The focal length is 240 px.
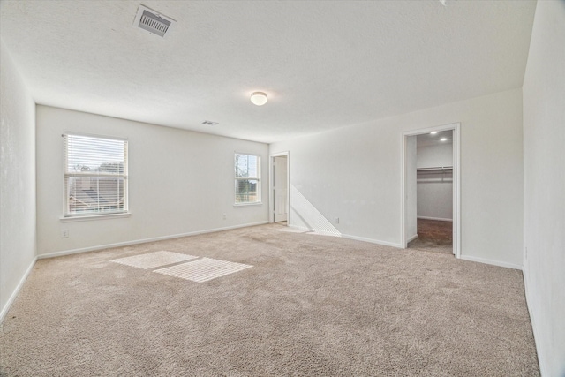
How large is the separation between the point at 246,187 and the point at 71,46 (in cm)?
487

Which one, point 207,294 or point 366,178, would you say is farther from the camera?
point 366,178

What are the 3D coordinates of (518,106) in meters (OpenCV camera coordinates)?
(3.13, -1.09, 3.19)

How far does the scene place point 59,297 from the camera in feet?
8.16

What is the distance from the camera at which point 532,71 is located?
215 centimetres

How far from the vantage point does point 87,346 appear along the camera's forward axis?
1712 mm

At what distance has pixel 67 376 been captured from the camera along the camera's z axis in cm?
144

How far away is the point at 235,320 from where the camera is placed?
2.03 m

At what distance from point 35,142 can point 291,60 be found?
163 inches

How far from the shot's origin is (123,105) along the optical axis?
12.5 feet

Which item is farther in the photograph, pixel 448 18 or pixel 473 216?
pixel 473 216

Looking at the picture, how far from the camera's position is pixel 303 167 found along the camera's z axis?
6203 millimetres

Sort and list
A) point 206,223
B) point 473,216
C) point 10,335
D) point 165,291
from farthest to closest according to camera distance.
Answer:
point 206,223, point 473,216, point 165,291, point 10,335

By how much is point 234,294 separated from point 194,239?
2933mm

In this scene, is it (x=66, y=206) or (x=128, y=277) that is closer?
(x=128, y=277)

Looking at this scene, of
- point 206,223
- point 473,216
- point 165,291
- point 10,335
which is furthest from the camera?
point 206,223

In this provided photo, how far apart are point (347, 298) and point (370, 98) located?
2.78 meters

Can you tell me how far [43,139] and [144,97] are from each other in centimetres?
188

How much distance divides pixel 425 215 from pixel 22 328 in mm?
9335

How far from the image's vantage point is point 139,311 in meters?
2.20

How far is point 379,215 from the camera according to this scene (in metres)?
4.68

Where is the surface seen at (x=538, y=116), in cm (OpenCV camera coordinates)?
(191, -53, 179)

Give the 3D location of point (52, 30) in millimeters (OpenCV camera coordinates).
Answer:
(-1916, -1316, 2006)
